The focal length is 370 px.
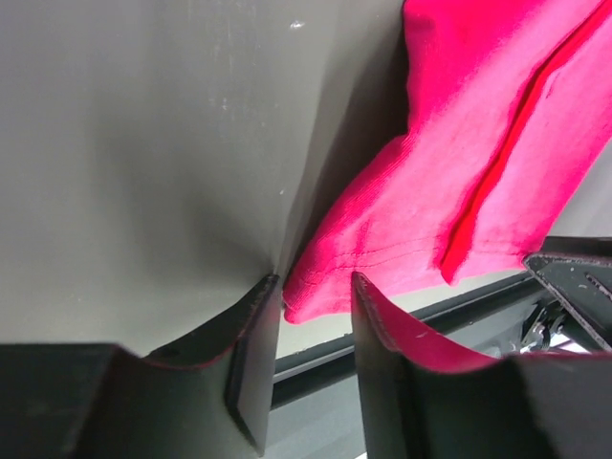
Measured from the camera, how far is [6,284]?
0.315ft

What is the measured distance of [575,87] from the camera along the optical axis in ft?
0.605

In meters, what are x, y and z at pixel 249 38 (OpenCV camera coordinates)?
(-0.016, -0.050, 0.097)

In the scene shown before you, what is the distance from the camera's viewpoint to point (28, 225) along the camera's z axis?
0.299ft

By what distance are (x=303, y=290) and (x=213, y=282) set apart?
1.48 inches

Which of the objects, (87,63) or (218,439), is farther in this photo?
(87,63)

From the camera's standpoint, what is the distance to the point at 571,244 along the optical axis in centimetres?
26.1

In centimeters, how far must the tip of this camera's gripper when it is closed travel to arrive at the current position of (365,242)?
2.7

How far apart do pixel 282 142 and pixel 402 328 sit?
0.068 meters

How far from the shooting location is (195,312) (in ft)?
0.453

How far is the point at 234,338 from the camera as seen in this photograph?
0.080 meters

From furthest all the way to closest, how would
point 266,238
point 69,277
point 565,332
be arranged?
1. point 565,332
2. point 266,238
3. point 69,277

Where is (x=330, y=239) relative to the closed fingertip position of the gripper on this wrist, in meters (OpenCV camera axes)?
(0.007, -0.015, -0.003)

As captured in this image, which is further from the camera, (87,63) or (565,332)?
(565,332)

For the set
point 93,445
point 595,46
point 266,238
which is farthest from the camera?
point 595,46

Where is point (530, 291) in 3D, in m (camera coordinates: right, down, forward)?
(0.217, 0.060, 0.366)

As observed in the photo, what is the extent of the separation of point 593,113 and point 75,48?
251 millimetres

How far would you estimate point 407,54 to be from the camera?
0.420 ft

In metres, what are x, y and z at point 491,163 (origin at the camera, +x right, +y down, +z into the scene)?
(0.085, -0.032, 0.175)

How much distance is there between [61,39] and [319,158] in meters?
0.079

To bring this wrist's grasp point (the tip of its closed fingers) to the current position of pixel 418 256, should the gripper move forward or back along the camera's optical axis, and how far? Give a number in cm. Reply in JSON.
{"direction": "forward", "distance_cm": 3.7}

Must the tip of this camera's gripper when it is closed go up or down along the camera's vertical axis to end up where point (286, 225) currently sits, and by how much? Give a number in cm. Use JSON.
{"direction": "up", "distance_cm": 2.1}

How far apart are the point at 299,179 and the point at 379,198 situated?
32 millimetres

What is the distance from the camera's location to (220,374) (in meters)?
0.050

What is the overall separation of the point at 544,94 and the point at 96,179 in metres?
0.182

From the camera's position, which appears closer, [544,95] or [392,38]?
[392,38]

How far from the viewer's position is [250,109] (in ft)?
0.352
